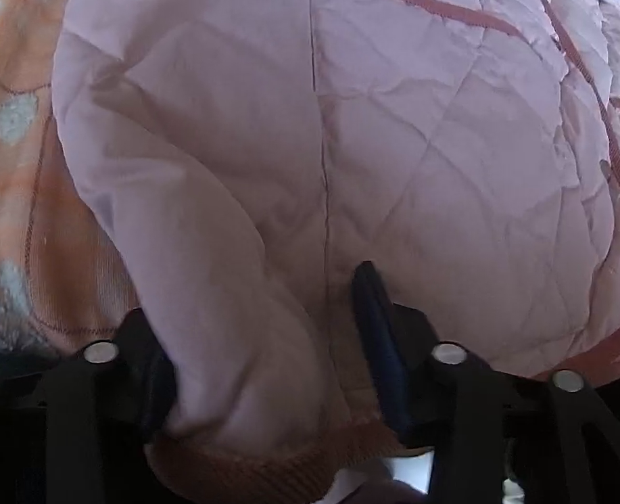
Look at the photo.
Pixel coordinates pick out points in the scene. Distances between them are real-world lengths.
From point (295, 481) to point (312, 139) it is 97 mm.
Of point (295, 481) and point (361, 34), nearest the camera position is point (295, 481).
The depth at point (218, 191) is 96 mm.
From the lens, point (312, 139) is about 127 mm away.
Point (234, 74) appears at a camera distance of 115 mm.
From the camera's viewpoint, the closer of point (232, 187) and point (280, 377) is point (280, 377).
The vector from point (218, 191) to point (234, 74) has a length of 43 mm.
The distance from point (280, 377) to point (232, 187) is 52 mm.
